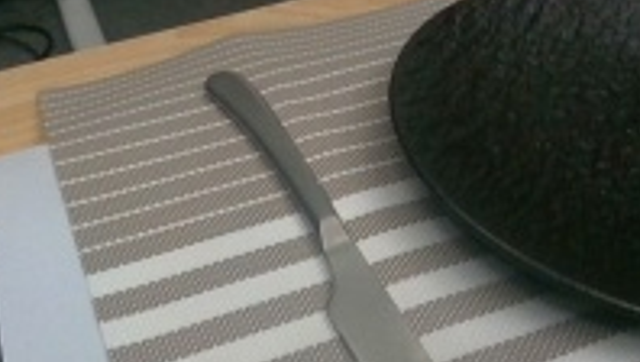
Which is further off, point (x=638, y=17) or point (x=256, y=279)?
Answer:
Point (x=638, y=17)
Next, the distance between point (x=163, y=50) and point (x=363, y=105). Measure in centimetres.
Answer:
13 cm
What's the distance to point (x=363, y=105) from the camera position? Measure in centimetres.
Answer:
31 cm
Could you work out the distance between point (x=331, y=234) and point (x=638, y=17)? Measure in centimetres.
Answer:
19 cm
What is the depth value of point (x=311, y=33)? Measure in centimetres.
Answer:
38 cm
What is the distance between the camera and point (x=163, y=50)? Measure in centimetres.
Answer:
38 cm
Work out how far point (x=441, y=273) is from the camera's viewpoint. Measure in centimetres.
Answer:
24 cm
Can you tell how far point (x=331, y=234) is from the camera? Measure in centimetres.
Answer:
25 cm
